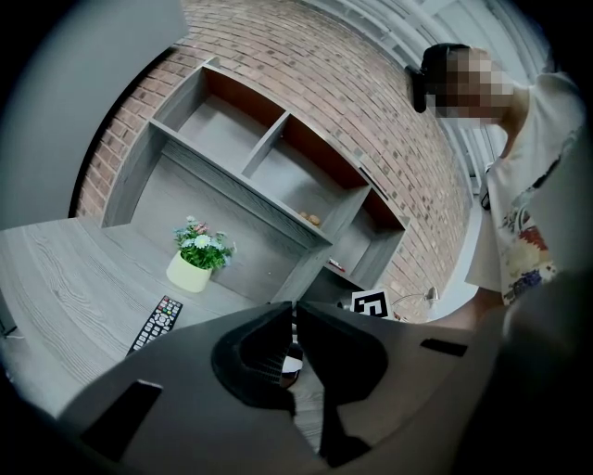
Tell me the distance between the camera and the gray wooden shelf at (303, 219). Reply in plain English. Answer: The distance between the camera and the gray wooden shelf at (303, 219) comes out to 34.6 cm.
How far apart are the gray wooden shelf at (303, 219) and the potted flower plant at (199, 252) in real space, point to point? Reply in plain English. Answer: Going straight from the gray wooden shelf at (303, 219) to the potted flower plant at (199, 252) covers 28.5 cm.
